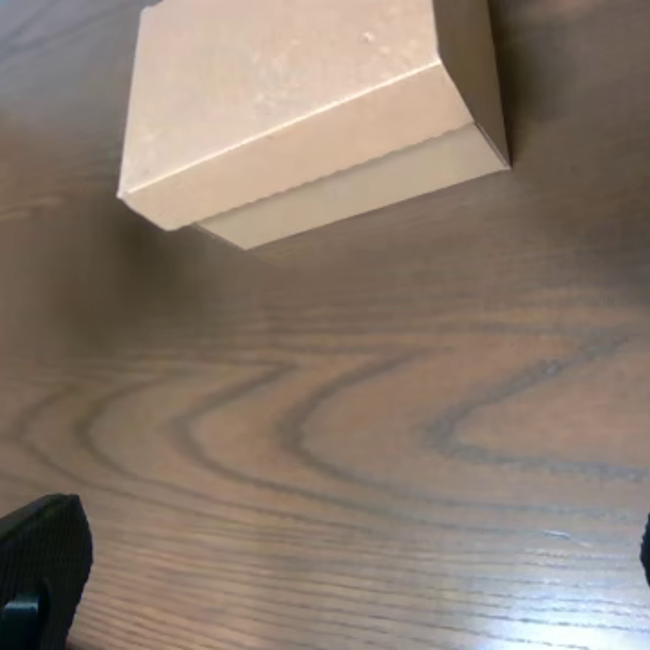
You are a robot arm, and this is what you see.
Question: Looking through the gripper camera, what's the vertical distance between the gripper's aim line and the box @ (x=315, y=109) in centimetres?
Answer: up by 4.9

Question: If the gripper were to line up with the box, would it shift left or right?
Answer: left

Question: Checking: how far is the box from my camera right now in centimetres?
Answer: 26.0

